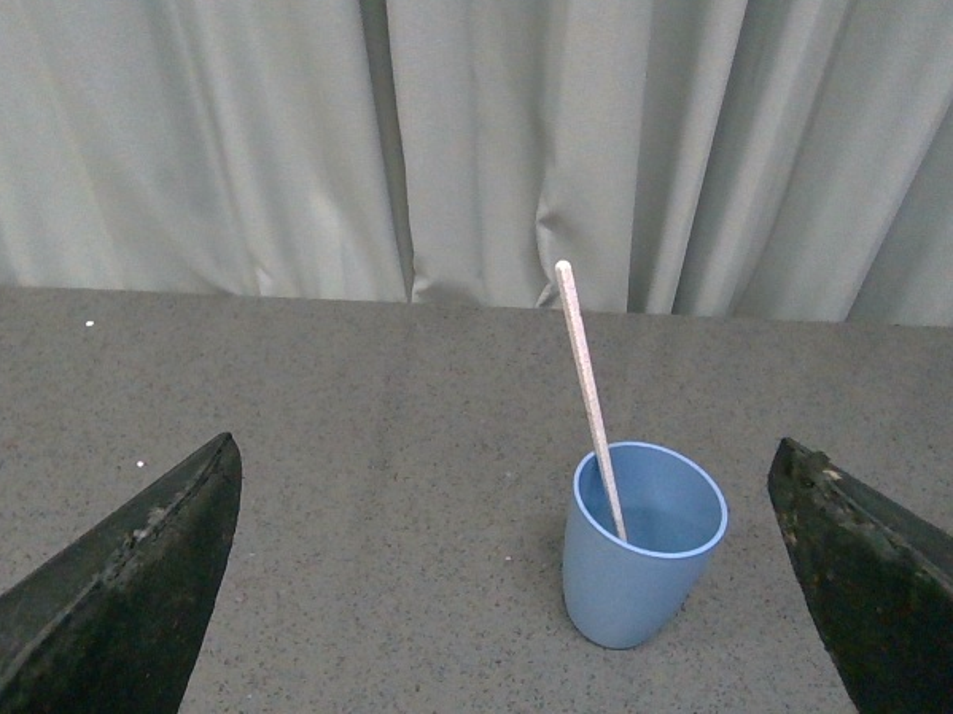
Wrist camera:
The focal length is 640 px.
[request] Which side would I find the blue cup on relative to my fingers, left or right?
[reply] right
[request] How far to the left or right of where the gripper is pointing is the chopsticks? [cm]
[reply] 6cm right
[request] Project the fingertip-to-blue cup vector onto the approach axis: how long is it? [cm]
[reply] about 14cm
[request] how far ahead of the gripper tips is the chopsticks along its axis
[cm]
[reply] about 18cm
